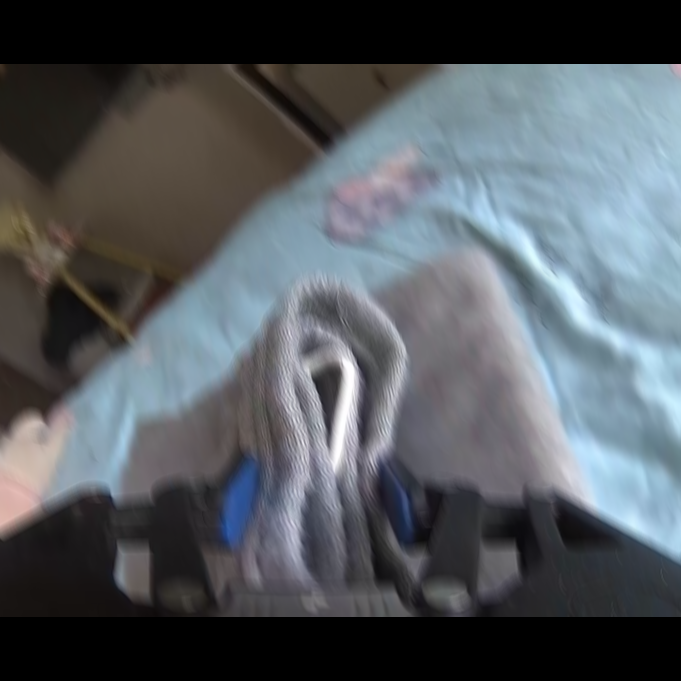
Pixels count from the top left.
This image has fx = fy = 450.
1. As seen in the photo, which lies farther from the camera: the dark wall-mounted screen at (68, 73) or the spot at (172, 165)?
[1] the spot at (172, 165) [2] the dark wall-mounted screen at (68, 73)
1
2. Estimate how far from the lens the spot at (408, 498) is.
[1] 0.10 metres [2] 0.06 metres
1
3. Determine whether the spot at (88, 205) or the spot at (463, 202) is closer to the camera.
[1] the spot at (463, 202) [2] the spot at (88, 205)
1
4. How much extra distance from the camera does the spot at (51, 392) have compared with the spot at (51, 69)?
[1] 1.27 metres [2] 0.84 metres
1
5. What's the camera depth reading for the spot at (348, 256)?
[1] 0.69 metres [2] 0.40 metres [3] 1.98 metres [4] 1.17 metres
2
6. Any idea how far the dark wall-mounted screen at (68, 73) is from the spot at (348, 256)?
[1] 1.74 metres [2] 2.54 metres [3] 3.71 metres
1
